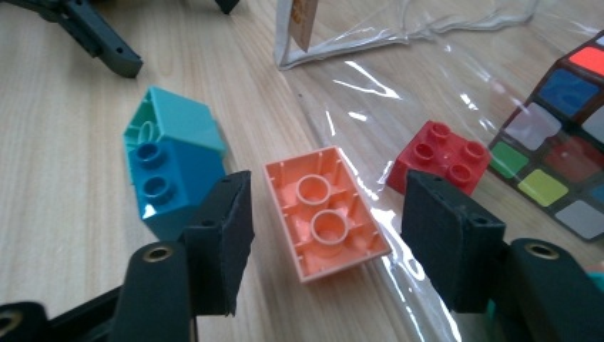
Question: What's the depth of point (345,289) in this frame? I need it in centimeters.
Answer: The camera is 11.8 cm from point (345,289).

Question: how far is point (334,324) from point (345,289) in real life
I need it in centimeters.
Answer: I'd say 1.3 cm.

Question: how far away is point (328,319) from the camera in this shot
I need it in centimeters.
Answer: Approximately 11.2 cm.

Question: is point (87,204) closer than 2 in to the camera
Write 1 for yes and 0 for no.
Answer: 0

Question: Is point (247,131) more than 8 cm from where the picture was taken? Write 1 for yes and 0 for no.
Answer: 1

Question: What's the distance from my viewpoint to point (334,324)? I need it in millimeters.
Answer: Roughly 112 mm.

